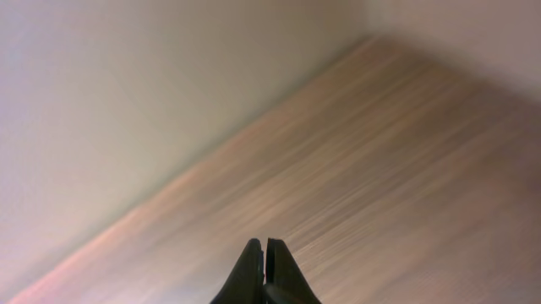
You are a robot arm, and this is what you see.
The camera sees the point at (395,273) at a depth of 11.4 in.
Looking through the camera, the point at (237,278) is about 2.6 in away.
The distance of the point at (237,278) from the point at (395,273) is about 11.1 in.
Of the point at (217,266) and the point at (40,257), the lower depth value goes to the point at (217,266).
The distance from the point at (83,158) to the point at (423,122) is 19.7 in.
